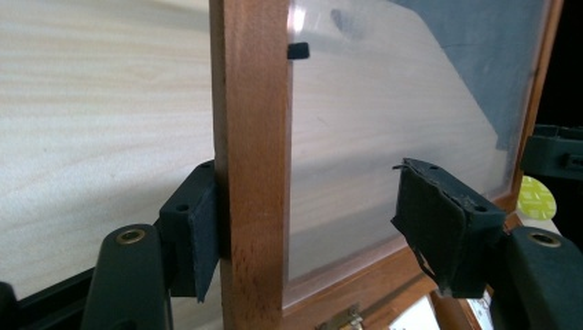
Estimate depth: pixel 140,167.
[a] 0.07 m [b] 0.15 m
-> [b] 0.15 m
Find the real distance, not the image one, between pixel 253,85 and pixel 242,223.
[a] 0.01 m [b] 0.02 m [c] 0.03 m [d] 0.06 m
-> [c] 0.03 m
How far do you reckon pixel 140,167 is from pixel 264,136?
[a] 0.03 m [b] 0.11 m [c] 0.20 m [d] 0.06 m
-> [b] 0.11 m
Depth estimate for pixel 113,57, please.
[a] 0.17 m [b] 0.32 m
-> [a] 0.17 m
